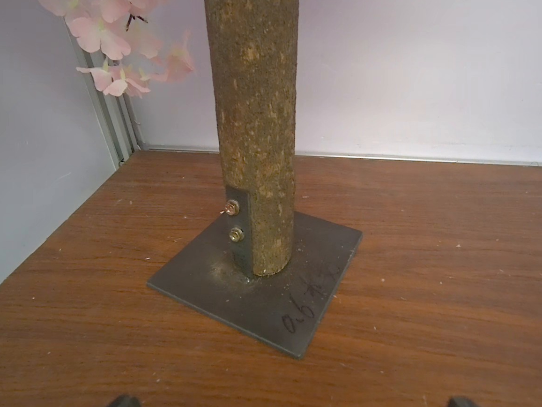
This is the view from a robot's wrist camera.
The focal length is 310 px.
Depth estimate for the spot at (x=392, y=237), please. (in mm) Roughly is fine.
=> That's 288 mm.
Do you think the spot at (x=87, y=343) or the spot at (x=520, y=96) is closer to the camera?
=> It's the spot at (x=87, y=343).
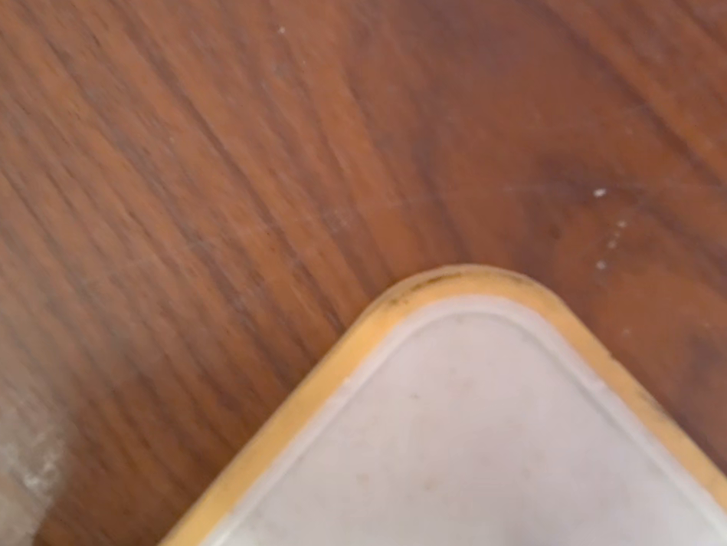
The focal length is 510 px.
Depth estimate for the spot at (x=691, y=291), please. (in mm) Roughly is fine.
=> That's 111 mm.
